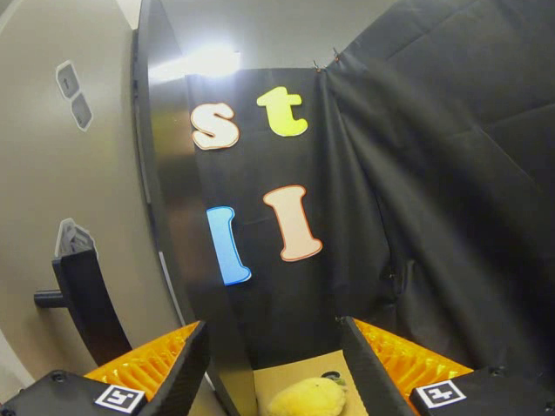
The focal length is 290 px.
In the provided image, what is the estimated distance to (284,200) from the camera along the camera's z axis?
1039 millimetres

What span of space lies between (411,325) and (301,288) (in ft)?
1.493

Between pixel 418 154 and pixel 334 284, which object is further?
pixel 334 284

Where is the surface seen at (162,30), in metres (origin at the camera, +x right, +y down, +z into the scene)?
(-0.204, -0.363, 0.369)

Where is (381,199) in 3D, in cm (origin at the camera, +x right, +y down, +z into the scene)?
(40.1, -3.7, 102.5)

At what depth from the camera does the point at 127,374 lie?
79mm

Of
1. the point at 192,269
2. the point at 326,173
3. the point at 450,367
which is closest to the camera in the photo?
the point at 450,367

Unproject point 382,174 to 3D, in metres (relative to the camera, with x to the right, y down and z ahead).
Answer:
(0.391, -0.141, 0.975)

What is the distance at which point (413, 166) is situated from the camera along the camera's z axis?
0.826 m

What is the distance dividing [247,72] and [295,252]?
92.8cm

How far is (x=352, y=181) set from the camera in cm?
110.6

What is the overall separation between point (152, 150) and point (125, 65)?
0.140 meters

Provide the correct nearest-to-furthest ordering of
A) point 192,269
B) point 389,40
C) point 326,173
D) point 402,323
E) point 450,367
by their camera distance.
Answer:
point 450,367 → point 192,269 → point 389,40 → point 402,323 → point 326,173

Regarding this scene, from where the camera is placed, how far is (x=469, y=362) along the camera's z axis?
57.7 cm

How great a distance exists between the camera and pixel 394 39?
0.752m

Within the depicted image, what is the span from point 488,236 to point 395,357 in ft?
2.279

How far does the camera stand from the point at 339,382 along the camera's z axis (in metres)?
0.623

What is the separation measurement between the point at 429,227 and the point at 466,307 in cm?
31.4

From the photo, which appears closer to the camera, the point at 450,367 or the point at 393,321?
the point at 450,367

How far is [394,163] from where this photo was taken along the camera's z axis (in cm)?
92.2

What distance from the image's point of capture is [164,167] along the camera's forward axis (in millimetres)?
320

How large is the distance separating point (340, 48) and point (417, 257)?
131.9 centimetres
